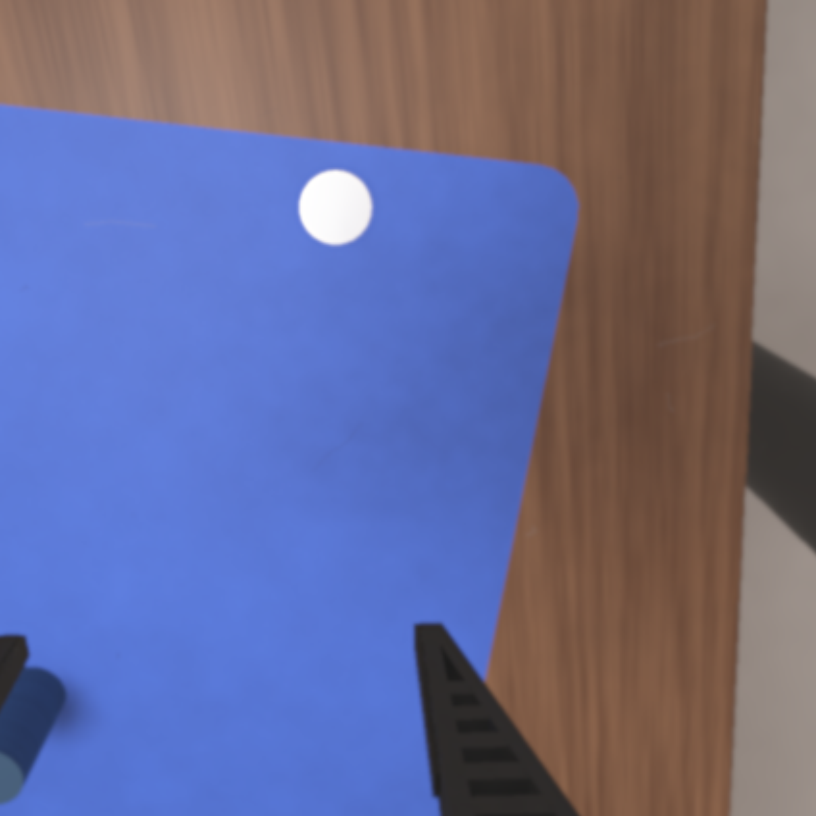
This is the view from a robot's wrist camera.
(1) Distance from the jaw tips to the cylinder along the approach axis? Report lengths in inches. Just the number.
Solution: 4.8
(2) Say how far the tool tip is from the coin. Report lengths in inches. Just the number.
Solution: 6.7
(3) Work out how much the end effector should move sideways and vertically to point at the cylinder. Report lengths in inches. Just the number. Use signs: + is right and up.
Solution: [-3.9, -5.4]
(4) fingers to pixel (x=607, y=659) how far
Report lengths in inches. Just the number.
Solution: 9.4
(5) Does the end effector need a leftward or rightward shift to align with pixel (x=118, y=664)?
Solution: left
